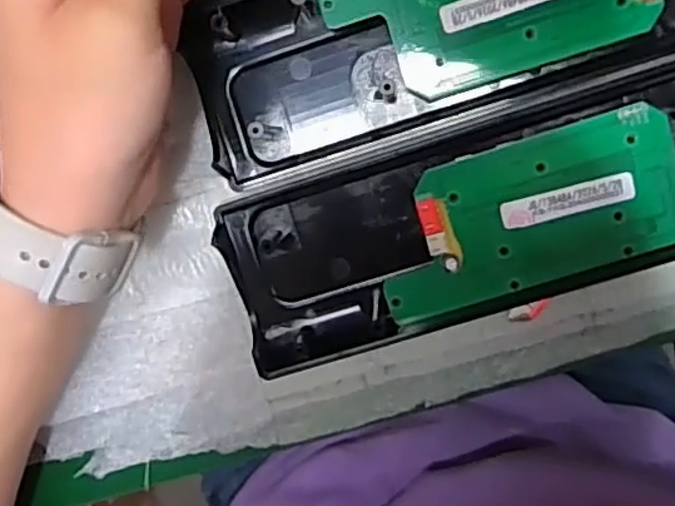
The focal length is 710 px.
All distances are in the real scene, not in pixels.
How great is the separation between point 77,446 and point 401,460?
0.551ft

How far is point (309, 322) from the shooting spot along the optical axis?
0.937 feet

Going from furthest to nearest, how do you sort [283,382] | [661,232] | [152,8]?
[283,382], [661,232], [152,8]

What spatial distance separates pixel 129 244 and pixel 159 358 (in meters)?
0.084

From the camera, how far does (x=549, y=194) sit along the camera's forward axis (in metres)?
0.264

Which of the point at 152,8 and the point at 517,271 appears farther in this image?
the point at 517,271

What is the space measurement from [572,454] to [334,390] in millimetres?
152

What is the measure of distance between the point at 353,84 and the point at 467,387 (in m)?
0.131

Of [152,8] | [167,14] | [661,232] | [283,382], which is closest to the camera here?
[152,8]

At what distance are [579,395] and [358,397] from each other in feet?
0.542

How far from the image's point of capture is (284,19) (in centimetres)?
27.2

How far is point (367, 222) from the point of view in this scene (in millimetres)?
278

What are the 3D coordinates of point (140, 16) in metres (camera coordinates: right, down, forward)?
(-0.053, -0.064, 0.190)

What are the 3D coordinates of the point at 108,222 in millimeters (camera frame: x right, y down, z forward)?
(-69, -9, 215)

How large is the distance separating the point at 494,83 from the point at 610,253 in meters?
0.077

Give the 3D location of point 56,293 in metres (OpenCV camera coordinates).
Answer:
(-0.083, 0.012, 0.212)

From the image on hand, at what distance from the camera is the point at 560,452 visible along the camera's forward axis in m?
0.377

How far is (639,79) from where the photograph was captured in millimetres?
262

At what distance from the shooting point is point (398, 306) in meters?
0.276

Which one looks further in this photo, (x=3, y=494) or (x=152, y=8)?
(x=3, y=494)

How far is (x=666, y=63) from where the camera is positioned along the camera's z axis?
25.9cm

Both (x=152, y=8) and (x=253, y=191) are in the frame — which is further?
(x=253, y=191)

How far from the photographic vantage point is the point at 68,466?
12.45 inches
